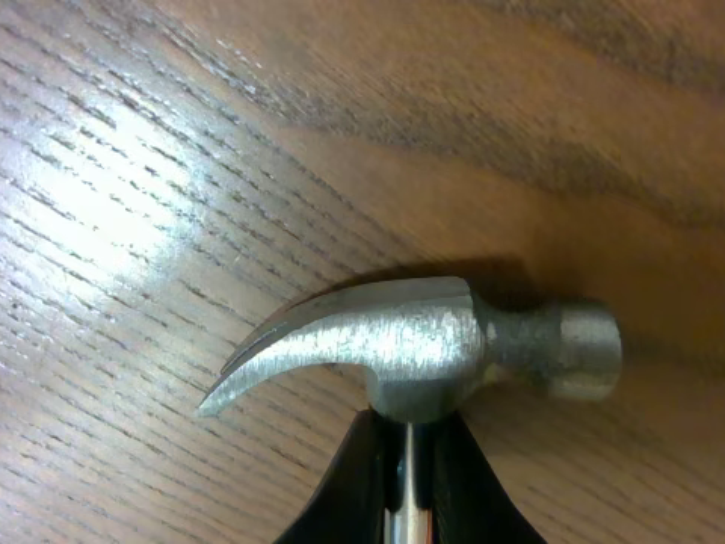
- Order the spot at column 124, row 325 and the spot at column 500, row 49 by distance to the camera: which is closest?
- the spot at column 500, row 49
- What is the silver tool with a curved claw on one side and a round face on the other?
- Hammer
- the depth at the spot at column 213, row 209? A rough figure will do.
- 86mm
- Looking at this photo, is the spot at column 17, row 179 farther from the camera than the spot at column 50, row 446? Reply YES or NO.
- NO
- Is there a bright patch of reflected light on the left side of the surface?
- Yes, a bright patch of light reflects off the left side of the surface.
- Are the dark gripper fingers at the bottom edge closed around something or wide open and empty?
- Closed around something
- Compare the depth of the spot at column 32, row 333 and the spot at column 410, row 383. Which is farther?
- the spot at column 32, row 333
